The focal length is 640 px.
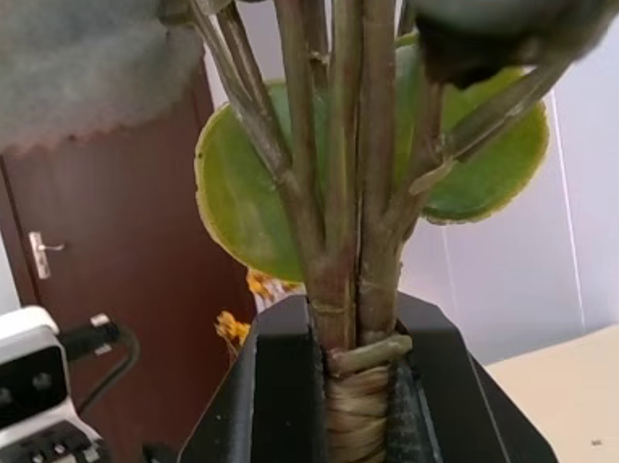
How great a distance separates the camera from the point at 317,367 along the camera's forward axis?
0.07 meters

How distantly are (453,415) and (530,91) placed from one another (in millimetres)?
36

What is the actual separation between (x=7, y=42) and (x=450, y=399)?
0.07 metres

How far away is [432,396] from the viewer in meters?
0.07

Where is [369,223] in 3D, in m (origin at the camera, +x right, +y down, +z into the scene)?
(0.007, -0.001, 0.071)

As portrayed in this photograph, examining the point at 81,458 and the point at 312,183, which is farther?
the point at 81,458

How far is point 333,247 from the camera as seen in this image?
0.237 ft

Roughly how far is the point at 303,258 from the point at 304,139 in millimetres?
14

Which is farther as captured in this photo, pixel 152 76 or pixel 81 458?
pixel 81 458

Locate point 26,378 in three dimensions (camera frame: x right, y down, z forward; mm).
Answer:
(-119, 62, 262)

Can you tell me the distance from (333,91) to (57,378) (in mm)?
245

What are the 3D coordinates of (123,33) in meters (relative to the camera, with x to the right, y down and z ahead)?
(-0.025, -0.026, 0.086)

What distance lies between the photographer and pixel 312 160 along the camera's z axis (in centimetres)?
7.2

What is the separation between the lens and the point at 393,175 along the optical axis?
71mm

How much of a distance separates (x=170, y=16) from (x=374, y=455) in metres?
0.06

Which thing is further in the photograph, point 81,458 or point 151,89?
point 81,458

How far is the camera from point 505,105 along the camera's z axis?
71 millimetres

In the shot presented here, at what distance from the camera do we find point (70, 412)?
0.28 m

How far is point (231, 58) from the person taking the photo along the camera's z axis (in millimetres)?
79

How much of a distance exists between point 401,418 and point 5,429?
251 millimetres

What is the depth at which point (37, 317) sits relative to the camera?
0.922ft
